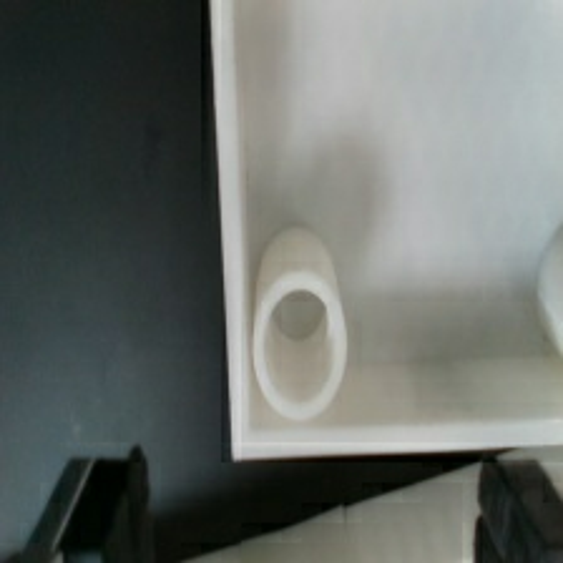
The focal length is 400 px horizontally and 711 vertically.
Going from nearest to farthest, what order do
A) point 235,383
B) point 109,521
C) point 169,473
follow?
1. point 109,521
2. point 235,383
3. point 169,473

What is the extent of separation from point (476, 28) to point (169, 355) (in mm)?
140

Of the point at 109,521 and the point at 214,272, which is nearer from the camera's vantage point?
the point at 109,521

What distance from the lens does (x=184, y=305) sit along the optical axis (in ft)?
0.55

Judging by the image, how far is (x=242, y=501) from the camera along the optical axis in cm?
19.0

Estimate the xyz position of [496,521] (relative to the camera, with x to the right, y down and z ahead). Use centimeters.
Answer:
(4.2, 2.7, 7.9)

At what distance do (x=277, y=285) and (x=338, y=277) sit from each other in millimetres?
36

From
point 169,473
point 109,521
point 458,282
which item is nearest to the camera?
point 109,521

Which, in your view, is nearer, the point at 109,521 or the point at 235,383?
the point at 109,521

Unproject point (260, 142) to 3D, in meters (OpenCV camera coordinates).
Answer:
(-0.009, -0.028, 0.148)

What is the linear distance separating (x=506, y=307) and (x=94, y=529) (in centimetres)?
15.7

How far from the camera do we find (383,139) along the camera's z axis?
0.15 metres

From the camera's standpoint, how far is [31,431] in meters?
0.18

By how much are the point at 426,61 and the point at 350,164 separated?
3.3 cm

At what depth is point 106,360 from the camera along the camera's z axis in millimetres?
172

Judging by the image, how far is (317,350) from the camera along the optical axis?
15.6 centimetres

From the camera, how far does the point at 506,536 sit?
0.08 m

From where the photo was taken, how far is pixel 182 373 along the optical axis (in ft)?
0.57

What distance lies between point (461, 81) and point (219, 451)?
0.13 meters

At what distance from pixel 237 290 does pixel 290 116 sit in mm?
42

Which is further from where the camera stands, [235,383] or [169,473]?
[169,473]

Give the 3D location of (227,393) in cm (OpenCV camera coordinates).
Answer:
(-2.6, 2.9, 17.7)

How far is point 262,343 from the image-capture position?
0.14 m
